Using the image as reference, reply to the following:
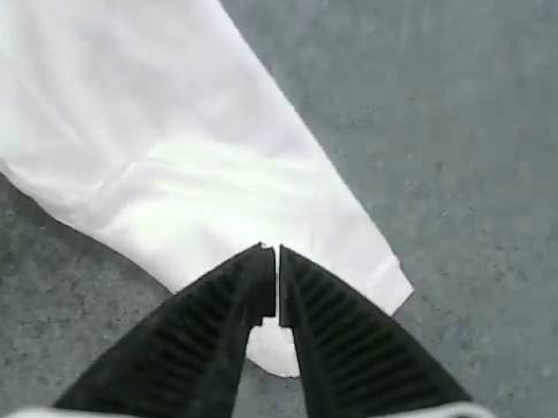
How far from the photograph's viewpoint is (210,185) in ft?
0.97

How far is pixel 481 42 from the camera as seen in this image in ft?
1.13

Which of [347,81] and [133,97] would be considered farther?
[347,81]

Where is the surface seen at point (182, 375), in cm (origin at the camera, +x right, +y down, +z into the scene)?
(-1.6, 2.8, 9.0)

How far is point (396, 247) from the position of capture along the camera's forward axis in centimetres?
33.0

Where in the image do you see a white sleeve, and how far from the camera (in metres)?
[176,142], 0.290 metres

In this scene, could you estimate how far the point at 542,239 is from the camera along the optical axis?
1.185ft

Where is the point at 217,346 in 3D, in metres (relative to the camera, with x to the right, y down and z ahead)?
(-0.011, 0.025, 0.097)

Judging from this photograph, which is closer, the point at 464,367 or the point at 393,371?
the point at 393,371

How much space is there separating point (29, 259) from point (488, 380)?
0.29m

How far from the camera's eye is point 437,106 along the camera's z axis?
13.27 inches

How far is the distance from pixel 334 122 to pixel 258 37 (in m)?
0.07

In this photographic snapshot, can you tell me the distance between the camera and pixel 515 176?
354mm

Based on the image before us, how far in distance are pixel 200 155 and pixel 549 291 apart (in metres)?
0.26

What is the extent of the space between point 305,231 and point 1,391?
0.580 feet

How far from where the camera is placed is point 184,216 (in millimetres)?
292

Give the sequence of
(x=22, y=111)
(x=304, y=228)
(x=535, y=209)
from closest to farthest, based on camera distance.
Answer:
(x=22, y=111), (x=304, y=228), (x=535, y=209)

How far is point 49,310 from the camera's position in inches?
10.86
